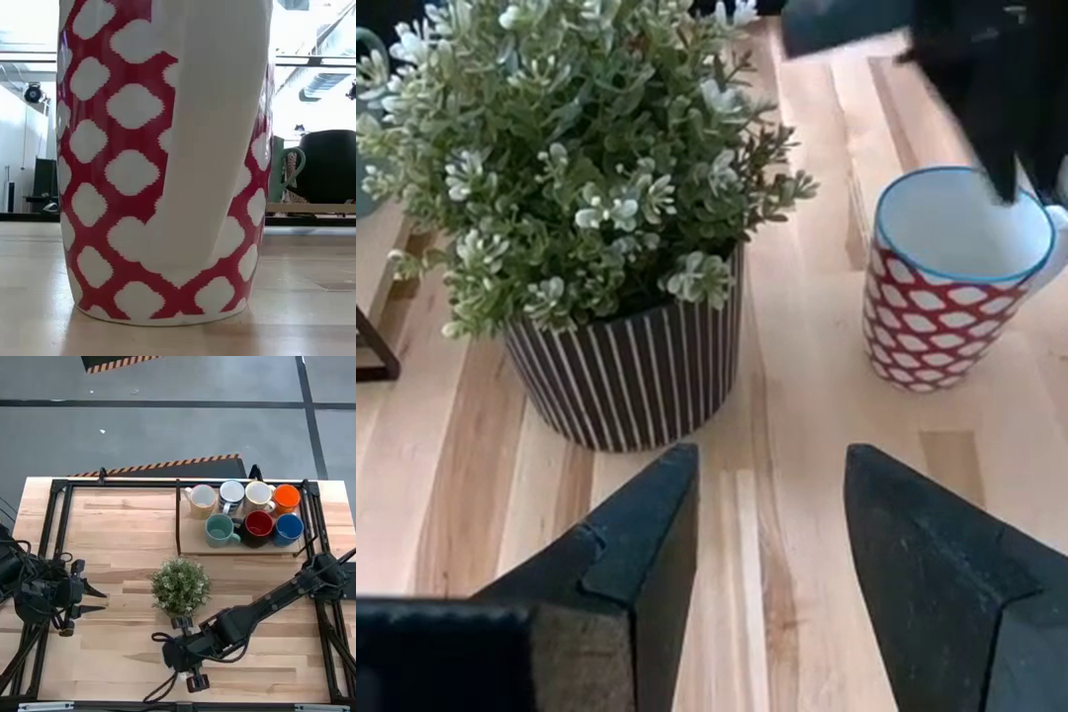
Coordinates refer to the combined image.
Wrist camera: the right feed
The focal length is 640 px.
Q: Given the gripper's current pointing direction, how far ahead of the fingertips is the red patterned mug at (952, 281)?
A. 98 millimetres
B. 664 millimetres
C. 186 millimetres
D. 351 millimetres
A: C. 186 millimetres
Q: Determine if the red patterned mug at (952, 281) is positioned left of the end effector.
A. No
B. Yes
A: A. No
